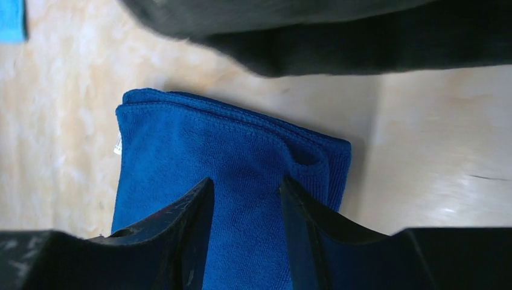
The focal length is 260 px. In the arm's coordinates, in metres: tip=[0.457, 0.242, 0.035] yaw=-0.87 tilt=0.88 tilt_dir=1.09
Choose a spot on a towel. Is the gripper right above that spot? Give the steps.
Towel: pixel (194, 138)
Spot straight below the gripper: (250, 182)
Offset right in the picture ≈ -0.036 m
Offset up in the picture ≈ 0.024 m
Picture right, in the arm's axes = (cos(yaw), sin(yaw)) = (cos(-0.87), sin(-0.87)) = (0.645, -0.764)
Picture up, in the arm's axes = (-sin(yaw), cos(yaw)) = (0.764, 0.645)
Move = offset right * picture right + offset up * picture up = -0.036 * (0.645, -0.764) + 0.024 * (0.764, 0.645) = (-0.005, 0.043) m
Target = tip + move = (0.457, 0.242) + (-0.005, 0.043) = (0.452, 0.285) m
Distance to move = sqrt((-0.005)^2 + 0.043^2) = 0.043 m
Lined up (within 0.02 m)? 0.043 >= 0.02, so no
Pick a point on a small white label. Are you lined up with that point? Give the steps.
Small white label: pixel (118, 148)
Spot straight below the gripper: (250, 182)
Offset right in the picture ≈ -0.124 m
Offset up in the picture ≈ 0.014 m
Picture right, in the arm's axes = (cos(yaw), sin(yaw)) = (cos(-0.87), sin(-0.87)) = (0.645, -0.764)
Picture up, in the arm's axes = (-sin(yaw), cos(yaw)) = (0.764, 0.645)
Move = offset right * picture right + offset up * picture up = -0.124 * (0.645, -0.764) + 0.014 * (0.764, 0.645) = (-0.069, 0.104) m
Target = tip + move = (0.457, 0.242) + (-0.069, 0.104) = (0.388, 0.346) m
Distance to move = sqrt((-0.069)^2 + 0.104^2) = 0.125 m
Lined up (within 0.02 m)? 0.125 >= 0.02, so no
